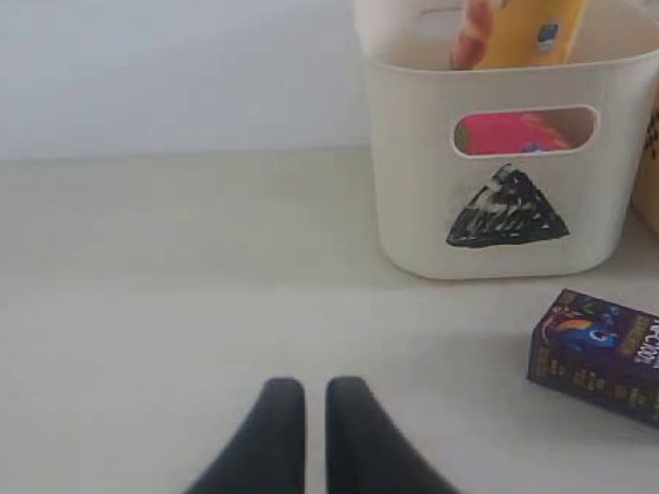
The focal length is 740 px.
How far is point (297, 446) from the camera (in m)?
0.091
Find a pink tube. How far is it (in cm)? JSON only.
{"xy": [518, 132], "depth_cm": 45.7}
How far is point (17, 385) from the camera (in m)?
0.436
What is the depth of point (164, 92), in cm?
68.4
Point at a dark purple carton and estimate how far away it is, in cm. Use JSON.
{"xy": [632, 362], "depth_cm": 36.0}
